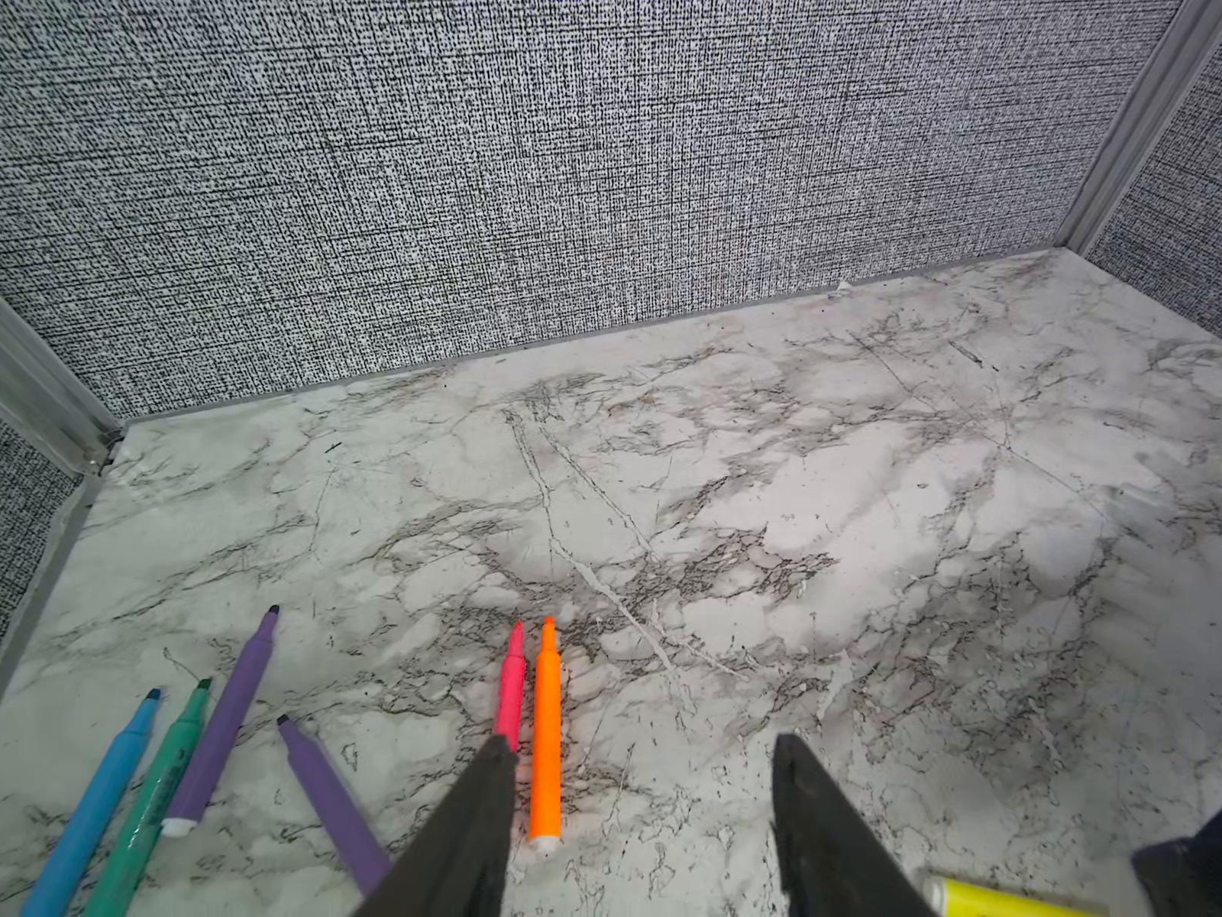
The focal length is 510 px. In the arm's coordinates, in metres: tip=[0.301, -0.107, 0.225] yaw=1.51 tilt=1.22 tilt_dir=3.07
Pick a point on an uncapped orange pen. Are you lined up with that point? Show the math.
Uncapped orange pen: at (544, 738)
Going straight down, the gripper lands at: (633, 899)
Gap right in the picture ≈ -0.050 m
Gap up in the picture ≈ 0.066 m
Picture right, in the arm's axes = (cos(yaw), sin(yaw)) = (cos(1.51), sin(1.51)) = (0.061, 0.998)
Picture up, in the arm's axes = (-sin(yaw), cos(yaw)) = (-0.998, 0.061)
Move = gap right × picture right + gap up × picture up = -0.050 × (0.061, 0.998) + 0.066 × (-0.998, 0.061) = (-0.069, -0.046) m
Target = tip + move = (0.301, -0.107) + (-0.069, -0.046) = (0.232, -0.153) m
Distance to move = √((-0.069)² + (-0.046)²) = 0.083 m
Lined up (within 0.02 m)? 0.083 ≥ 0.02, so no
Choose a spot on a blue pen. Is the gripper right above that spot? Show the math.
Blue pen: at (101, 794)
Going straight down, the gripper lands at: (633, 899)
Gap right in the picture ≈ -0.282 m
Gap up in the picture ≈ 0.041 m
Picture right, in the arm's axes = (cos(yaw), sin(yaw)) = (cos(1.51), sin(1.51)) = (0.061, 0.998)
Picture up, in the arm's axes = (-sin(yaw), cos(yaw)) = (-0.998, 0.061)
Move = gap right × picture right + gap up × picture up = -0.282 × (0.061, 0.998) + 0.041 × (-0.998, 0.061) = (-0.058, -0.279) m
Target = tip + move = (0.301, -0.107) + (-0.058, -0.279) = (0.243, -0.386) m
Distance to move = √((-0.058)² + (-0.279)²) = 0.285 m
Lined up (within 0.02 m)? 0.285 ≥ 0.02, so no
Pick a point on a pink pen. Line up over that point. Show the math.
Pink pen: at (511, 691)
Going straight down, the gripper lands at: (633, 899)
Gap right in the picture ≈ -0.073 m
Gap up in the picture ≈ 0.091 m
Picture right, in the arm's axes = (cos(yaw), sin(yaw)) = (cos(1.51), sin(1.51)) = (0.061, 0.998)
Picture up, in the arm's axes = (-sin(yaw), cos(yaw)) = (-0.998, 0.061)
Move = gap right × picture right + gap up × picture up = -0.073 × (0.061, 0.998) + 0.091 × (-0.998, 0.061) = (-0.095, -0.067) m
Target = tip + move = (0.301, -0.107) + (-0.095, -0.067) = (0.206, -0.174) m
Distance to move = √((-0.095)² + (-0.067)²) = 0.116 m
Lined up before the move (within 0.02 m)? 0.116 ≥ 0.02, so no
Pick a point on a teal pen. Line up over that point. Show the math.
Teal pen: at (160, 785)
Going straight down, the gripper lands at: (633, 899)
Gap right in the picture ≈ -0.254 m
Gap up in the picture ≈ 0.045 m
Picture right, in the arm's axes = (cos(yaw), sin(yaw)) = (cos(1.51), sin(1.51)) = (0.061, 0.998)
Picture up, in the arm's axes = (-sin(yaw), cos(yaw)) = (-0.998, 0.061)
Move = gap right × picture right + gap up × picture up = -0.254 × (0.061, 0.998) + 0.045 × (-0.998, 0.061) = (-0.060, -0.251) m
Target = tip + move = (0.301, -0.107) + (-0.060, -0.251) = (0.241, -0.358) m
Distance to move = √((-0.060)² + (-0.251)²) = 0.258 m
Lined up before the move (within 0.02 m)? 0.258 ≥ 0.02, so no
